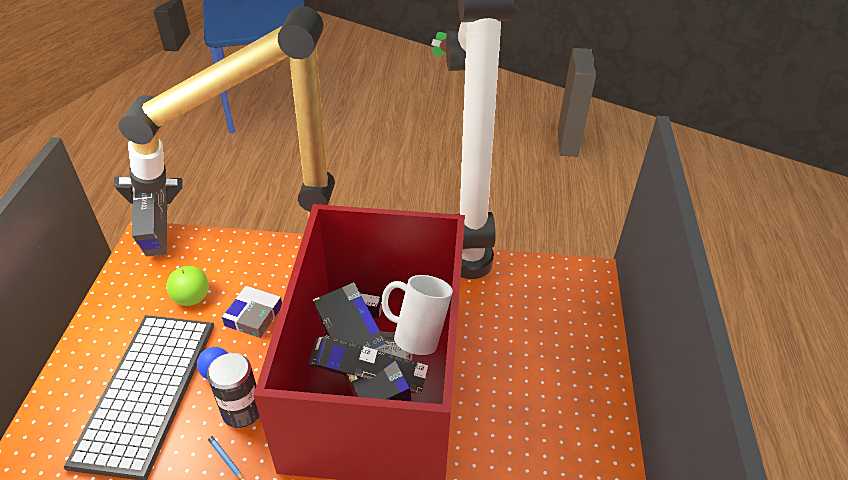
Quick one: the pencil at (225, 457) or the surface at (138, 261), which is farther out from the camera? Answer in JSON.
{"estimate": "surface at (138, 261)"}
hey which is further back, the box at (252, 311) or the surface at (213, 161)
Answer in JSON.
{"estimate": "surface at (213, 161)"}
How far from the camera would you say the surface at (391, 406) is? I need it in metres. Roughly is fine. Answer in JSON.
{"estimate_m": 0.9}
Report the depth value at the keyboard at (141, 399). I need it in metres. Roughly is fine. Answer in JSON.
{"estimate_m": 1.1}
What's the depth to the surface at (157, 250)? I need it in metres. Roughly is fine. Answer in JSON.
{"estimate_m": 1.3}
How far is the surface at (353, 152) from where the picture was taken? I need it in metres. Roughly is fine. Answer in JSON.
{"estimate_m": 3.0}
